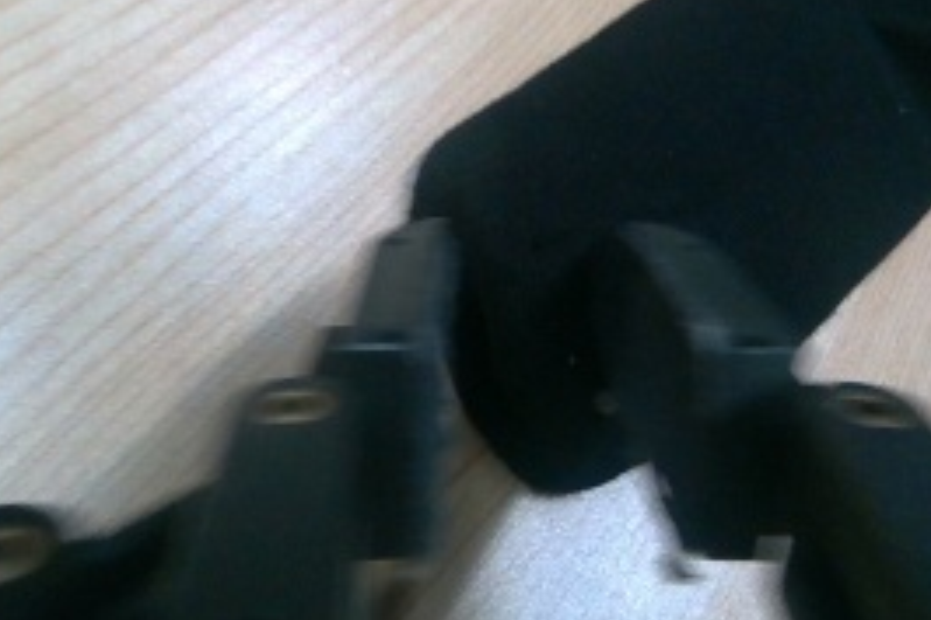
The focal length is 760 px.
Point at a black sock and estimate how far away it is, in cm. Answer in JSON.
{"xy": [782, 106], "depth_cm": 16.7}
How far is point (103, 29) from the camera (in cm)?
13.1
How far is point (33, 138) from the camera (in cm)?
11.8
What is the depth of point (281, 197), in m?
0.126
